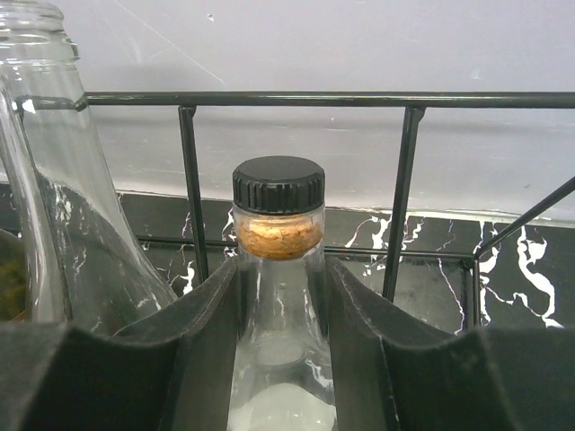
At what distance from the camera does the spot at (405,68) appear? 18.3 centimetres
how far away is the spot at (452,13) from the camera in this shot 15.1 centimetres
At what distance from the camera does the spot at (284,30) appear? 17.1 centimetres
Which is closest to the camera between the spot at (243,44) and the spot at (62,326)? The spot at (62,326)
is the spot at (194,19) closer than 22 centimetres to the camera Yes
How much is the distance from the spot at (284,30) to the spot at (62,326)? 17.2 centimetres
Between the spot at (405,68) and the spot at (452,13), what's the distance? 3.5 centimetres
